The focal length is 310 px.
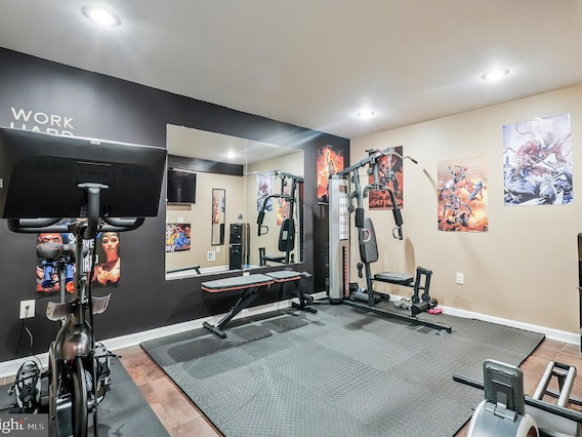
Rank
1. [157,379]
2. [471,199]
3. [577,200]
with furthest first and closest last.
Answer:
[471,199] → [577,200] → [157,379]

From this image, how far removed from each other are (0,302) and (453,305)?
4.29 metres

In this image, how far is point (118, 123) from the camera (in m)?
2.87

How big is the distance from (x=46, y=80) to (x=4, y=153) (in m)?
1.98

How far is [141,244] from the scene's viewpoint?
299 centimetres

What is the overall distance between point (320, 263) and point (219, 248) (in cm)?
164

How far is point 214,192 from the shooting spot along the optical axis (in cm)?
353

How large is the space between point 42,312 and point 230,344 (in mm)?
1473

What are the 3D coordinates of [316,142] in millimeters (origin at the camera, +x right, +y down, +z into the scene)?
(369, -1100, 4496)

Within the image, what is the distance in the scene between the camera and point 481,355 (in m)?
2.53

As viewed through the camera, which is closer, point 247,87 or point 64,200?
point 64,200

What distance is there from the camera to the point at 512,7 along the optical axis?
1829mm

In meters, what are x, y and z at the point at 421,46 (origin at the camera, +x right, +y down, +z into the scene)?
(0.97, -1.27, 2.27)

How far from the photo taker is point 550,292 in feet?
9.67

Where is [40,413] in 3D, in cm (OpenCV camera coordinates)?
(-131, 102, 170)

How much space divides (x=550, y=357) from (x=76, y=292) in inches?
133

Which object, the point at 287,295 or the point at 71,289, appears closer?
the point at 71,289

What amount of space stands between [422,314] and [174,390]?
2.84 metres

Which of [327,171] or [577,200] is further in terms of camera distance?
[327,171]

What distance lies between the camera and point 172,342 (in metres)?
2.93

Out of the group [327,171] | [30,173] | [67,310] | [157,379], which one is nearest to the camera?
[30,173]

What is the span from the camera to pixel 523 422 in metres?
1.16

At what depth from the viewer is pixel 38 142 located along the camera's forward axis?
1.08 m
